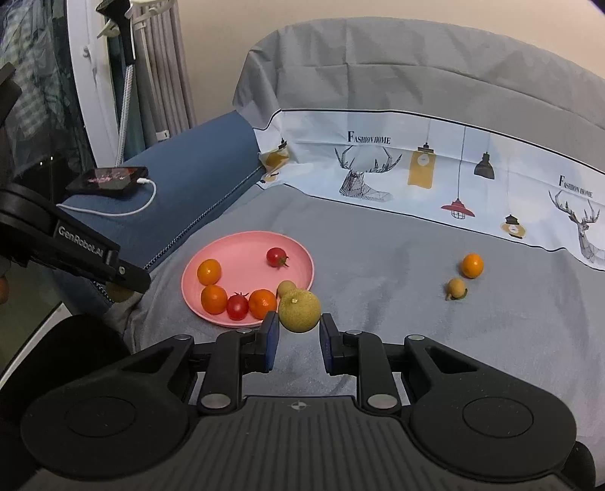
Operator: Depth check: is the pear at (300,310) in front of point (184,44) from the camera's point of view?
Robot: yes
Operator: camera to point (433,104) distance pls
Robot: The camera is 533 millimeters from point (433,104).
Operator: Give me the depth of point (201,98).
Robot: Its depth is about 968 millimeters.
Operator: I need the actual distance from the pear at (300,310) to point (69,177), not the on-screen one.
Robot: I'd say 2156 millimeters.
